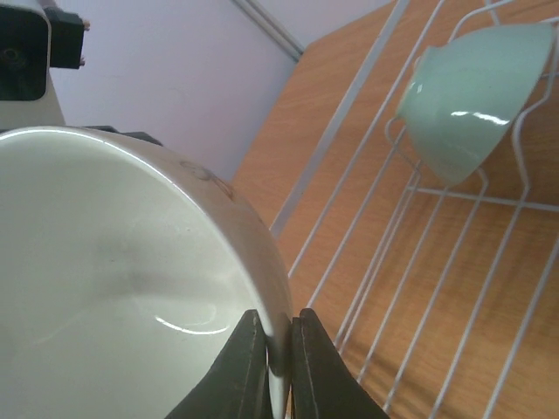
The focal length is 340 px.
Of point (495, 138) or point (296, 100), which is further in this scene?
point (296, 100)

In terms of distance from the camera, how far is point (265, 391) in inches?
2.91

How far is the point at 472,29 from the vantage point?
1.278 ft

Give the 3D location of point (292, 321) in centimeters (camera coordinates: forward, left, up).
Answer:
(9.2, -0.4, -3.1)

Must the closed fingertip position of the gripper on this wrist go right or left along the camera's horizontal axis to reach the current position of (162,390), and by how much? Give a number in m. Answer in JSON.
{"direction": "left", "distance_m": 0.047}

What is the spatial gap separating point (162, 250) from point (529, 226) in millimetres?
246

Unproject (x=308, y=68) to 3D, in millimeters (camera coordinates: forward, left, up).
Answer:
(714, -66, 289)

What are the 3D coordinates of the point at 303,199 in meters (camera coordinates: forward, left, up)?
(0.483, -0.037, 0.011)

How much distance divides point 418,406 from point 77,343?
0.725 ft

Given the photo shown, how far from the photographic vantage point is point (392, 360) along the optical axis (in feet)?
0.878

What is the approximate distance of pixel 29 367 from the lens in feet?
0.446

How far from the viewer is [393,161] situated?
0.380 meters

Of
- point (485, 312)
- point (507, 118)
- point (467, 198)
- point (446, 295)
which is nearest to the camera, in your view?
point (507, 118)

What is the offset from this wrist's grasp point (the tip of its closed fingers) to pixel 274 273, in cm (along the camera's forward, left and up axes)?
(-0.3, 0.1, 1.6)

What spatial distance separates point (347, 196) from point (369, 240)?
0.256ft

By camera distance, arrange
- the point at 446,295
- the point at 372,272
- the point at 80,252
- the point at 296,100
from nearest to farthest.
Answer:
the point at 80,252
the point at 446,295
the point at 372,272
the point at 296,100

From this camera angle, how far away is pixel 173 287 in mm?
144

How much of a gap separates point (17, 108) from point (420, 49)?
0.453m

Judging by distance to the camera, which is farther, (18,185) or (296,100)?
(296,100)

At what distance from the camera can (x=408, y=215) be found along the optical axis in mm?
327

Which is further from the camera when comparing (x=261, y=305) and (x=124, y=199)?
(x=124, y=199)

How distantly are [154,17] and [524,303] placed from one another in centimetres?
75.1

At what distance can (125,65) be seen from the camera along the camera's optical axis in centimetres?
65.9

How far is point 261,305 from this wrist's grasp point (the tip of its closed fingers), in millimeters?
24

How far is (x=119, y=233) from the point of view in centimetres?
13.8

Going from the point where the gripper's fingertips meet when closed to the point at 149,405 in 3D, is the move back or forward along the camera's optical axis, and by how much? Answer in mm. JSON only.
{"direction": "forward", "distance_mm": 41}

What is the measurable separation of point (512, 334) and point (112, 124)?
0.688 metres
